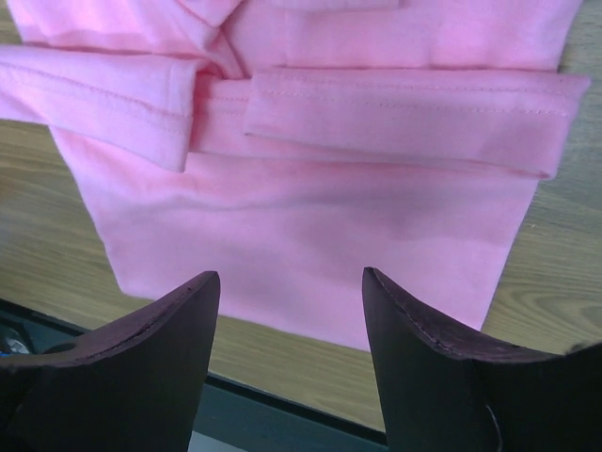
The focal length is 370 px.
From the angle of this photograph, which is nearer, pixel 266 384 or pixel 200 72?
pixel 200 72

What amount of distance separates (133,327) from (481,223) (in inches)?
5.50

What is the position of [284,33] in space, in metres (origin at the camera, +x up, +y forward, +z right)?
(0.071, 0.135, -0.007)

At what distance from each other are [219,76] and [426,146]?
0.271 ft

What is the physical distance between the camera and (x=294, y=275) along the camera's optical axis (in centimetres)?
21.1

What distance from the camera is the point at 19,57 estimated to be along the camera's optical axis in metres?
0.15

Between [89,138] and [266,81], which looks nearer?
[266,81]

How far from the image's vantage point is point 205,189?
183mm

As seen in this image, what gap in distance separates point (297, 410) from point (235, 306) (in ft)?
0.51

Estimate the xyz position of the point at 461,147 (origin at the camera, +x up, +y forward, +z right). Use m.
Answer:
(0.027, 0.125, 0.054)

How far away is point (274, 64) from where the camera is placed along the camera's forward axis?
0.462ft

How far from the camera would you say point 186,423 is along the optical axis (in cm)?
10.7

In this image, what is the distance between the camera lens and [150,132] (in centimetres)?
14.8

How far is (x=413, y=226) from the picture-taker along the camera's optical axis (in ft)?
0.57

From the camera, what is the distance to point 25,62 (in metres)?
0.15

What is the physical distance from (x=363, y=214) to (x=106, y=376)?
0.13 metres

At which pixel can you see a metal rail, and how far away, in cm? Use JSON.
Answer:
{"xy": [281, 414], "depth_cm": 35.5}

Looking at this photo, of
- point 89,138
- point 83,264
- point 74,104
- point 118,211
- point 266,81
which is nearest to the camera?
point 266,81
